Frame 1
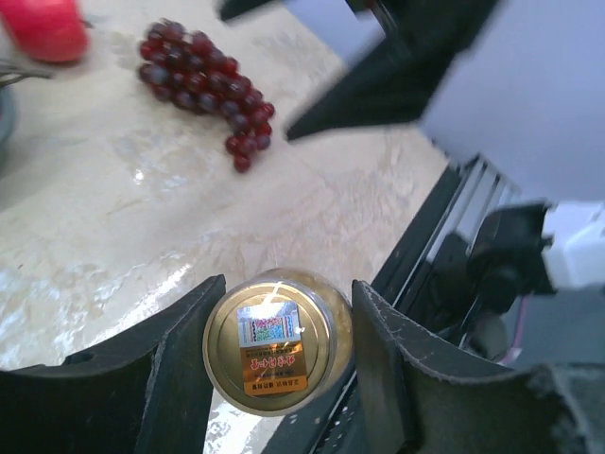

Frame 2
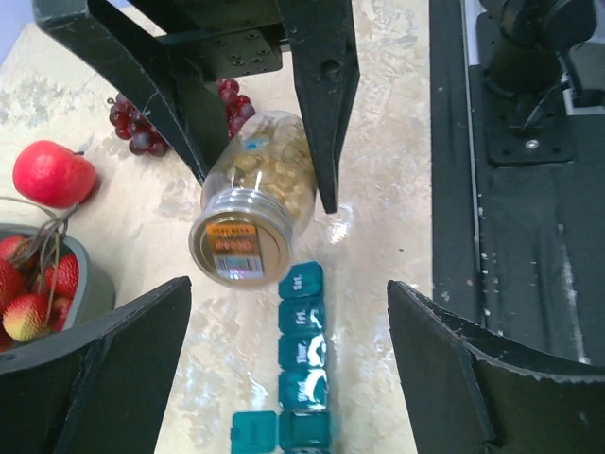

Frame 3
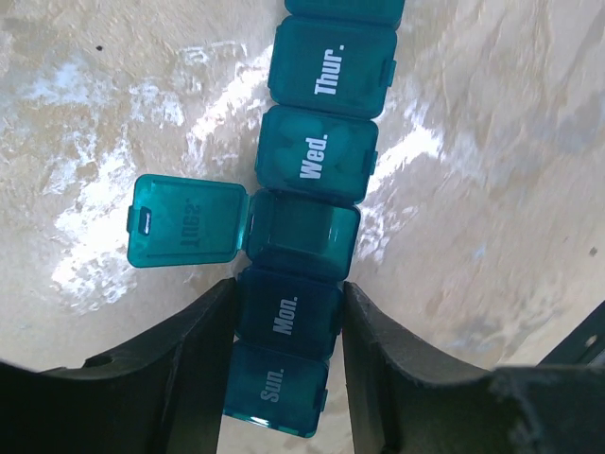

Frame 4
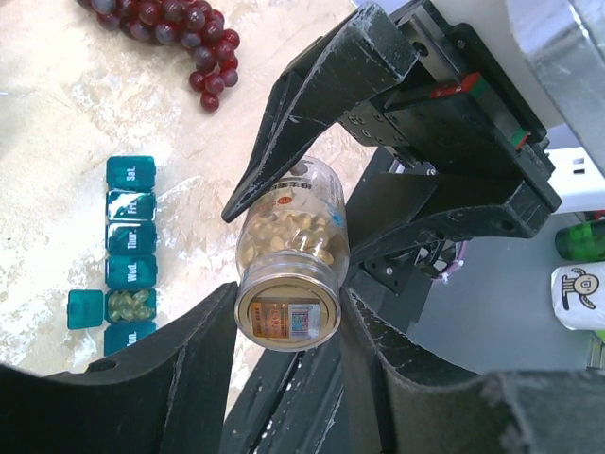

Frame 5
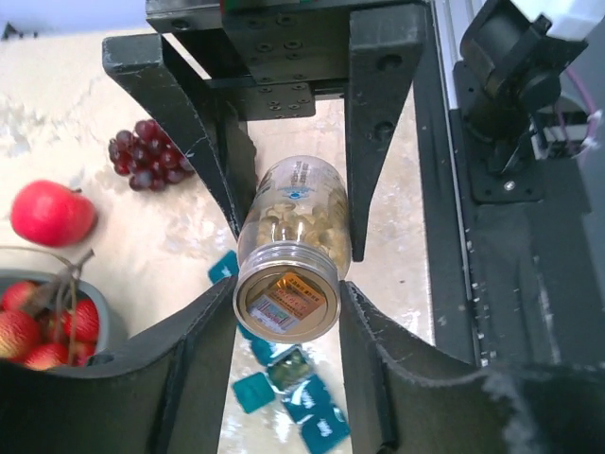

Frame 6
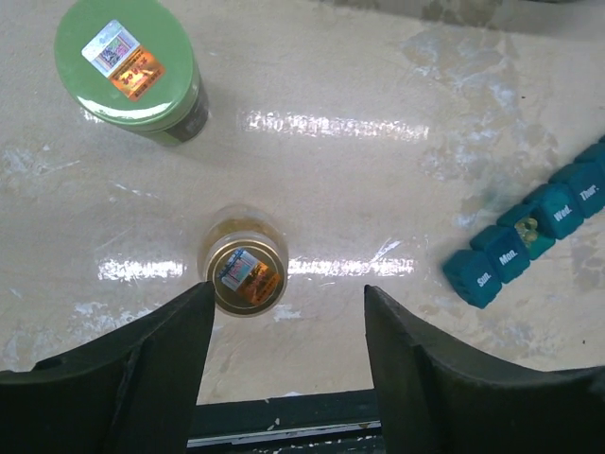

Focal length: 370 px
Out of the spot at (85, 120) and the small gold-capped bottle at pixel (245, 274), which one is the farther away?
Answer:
the spot at (85, 120)
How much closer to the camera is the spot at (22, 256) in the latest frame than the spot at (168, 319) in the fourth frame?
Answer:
10.3 centimetres
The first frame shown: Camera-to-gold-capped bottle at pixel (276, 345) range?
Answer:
10.7 centimetres
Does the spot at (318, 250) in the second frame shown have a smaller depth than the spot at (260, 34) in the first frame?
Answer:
yes
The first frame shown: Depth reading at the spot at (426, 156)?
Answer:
57.5 centimetres
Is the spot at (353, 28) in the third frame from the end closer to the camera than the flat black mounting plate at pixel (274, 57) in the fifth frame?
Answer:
yes
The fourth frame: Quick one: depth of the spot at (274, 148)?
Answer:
15.2 centimetres
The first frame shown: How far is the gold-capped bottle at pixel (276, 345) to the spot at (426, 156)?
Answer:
52.8 centimetres
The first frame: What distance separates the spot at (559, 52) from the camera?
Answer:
48.1 centimetres
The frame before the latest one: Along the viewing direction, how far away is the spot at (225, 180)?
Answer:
16.3 centimetres
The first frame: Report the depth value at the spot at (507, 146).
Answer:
59.0 centimetres
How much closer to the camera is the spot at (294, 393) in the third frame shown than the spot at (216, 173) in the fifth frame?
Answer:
2.8 centimetres
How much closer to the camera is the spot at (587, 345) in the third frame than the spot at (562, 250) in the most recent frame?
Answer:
11.5 centimetres
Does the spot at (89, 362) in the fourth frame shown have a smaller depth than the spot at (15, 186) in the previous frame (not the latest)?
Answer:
yes
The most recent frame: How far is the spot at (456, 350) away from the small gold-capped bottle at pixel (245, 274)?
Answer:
10.9 centimetres
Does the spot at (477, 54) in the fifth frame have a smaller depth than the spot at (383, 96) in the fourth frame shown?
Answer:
no
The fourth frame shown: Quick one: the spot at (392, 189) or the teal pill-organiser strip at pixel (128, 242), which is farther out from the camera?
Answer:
the teal pill-organiser strip at pixel (128, 242)
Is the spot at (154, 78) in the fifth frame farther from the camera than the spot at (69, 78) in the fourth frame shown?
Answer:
no
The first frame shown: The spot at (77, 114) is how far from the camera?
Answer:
35.9 centimetres
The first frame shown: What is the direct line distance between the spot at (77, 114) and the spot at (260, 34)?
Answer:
29.3 centimetres
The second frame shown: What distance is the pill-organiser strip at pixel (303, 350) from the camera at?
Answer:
29.4 centimetres
